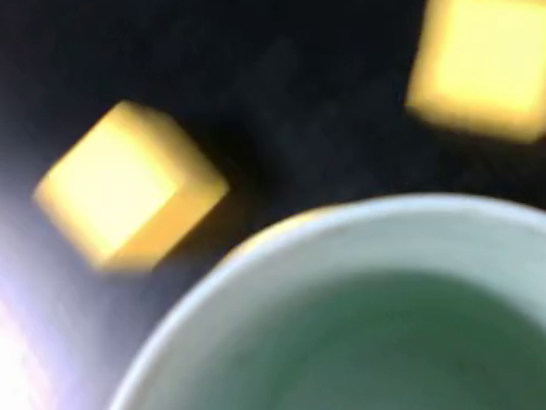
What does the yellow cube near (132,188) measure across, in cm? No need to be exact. 6
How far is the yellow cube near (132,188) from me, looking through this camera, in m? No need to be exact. 0.31
